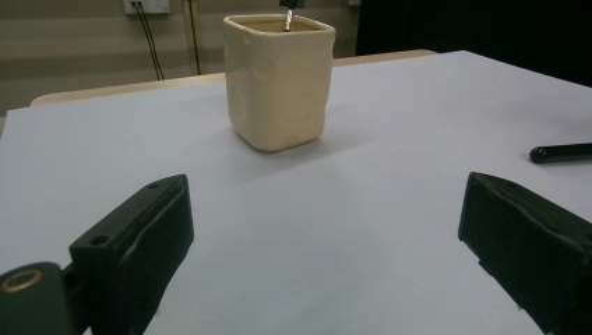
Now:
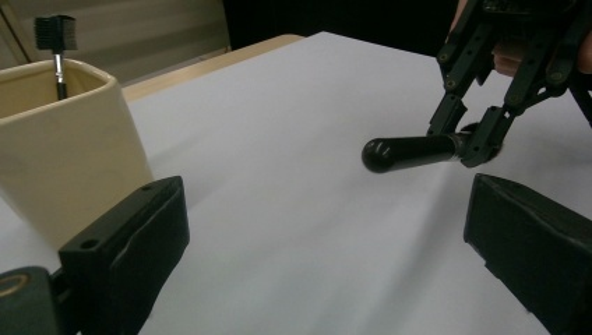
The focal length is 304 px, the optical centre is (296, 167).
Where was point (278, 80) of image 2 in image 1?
[419, 79]
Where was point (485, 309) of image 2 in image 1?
out of view
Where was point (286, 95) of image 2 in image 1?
[427, 91]
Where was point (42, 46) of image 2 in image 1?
[282, 3]
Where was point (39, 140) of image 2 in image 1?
[287, 54]
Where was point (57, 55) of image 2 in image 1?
[290, 10]
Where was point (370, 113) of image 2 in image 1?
[512, 120]
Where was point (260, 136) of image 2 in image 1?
[403, 115]
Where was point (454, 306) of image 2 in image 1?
out of view
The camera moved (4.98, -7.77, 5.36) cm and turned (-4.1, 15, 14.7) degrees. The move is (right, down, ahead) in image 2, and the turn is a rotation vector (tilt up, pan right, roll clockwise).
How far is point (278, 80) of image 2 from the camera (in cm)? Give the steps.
Match in image 1: (419, 79)
Lens distortion: small
Corrected for the turn = (419, 79) rotated by (4.1, -15, -14.7) degrees = (309, 43)
Parallax in y = 43 - 80 = -37 px
Pixels from centre = 43 - 167 = -124 px
Depth = (focal length · move down - pixels from centre · move ahead) / parallax = (304 · (-7.77) - (-124) · 5.36) / (-37) = (-2362.08 - (-664.64)) / (-37) = -1697.44 / (-37) = 45.9 cm
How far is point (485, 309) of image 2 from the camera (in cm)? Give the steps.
Match in image 1: out of view, so can't triangulate
Depth ≈ 19.1 cm
